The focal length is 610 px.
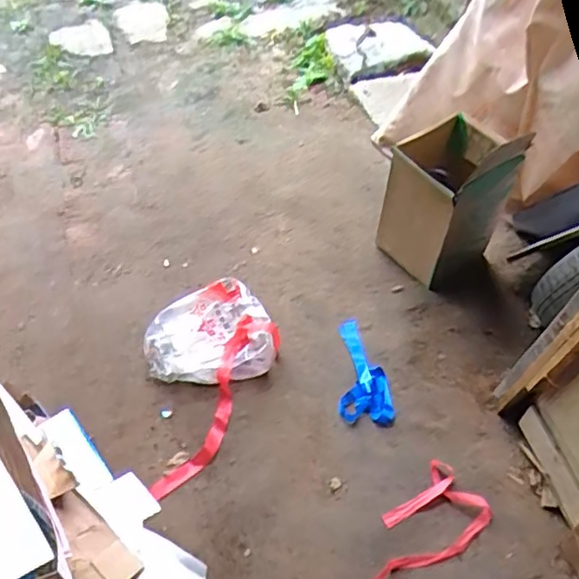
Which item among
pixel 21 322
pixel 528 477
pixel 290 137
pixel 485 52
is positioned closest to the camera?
pixel 528 477

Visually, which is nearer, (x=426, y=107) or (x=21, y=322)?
(x=21, y=322)

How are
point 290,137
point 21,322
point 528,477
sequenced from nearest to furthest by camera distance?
point 528,477
point 21,322
point 290,137

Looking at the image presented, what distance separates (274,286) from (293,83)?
3.239ft

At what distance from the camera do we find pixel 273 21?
260.7 centimetres

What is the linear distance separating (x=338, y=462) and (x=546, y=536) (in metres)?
0.43

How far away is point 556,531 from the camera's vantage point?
1229 millimetres

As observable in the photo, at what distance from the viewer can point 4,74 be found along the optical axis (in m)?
2.35

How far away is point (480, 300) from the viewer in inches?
63.61

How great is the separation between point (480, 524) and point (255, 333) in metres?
0.61

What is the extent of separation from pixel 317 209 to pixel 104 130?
81.0 centimetres

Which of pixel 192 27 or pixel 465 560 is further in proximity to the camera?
pixel 192 27

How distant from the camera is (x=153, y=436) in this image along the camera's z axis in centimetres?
132.0

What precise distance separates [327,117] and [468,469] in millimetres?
1264

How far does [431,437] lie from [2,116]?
1.69 metres

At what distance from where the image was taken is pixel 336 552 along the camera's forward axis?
3.859 feet

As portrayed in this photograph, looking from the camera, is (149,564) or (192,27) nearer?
(149,564)

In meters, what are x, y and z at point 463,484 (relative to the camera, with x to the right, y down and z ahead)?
(0.362, 0.406, 1.277)

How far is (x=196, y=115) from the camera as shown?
2.05 m

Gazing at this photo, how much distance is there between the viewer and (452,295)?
1623mm

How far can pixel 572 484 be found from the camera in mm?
1209

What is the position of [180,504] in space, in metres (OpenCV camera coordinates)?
(-0.217, 0.427, 1.221)

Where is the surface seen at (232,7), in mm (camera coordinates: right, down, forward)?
(-237, -1162, 2528)
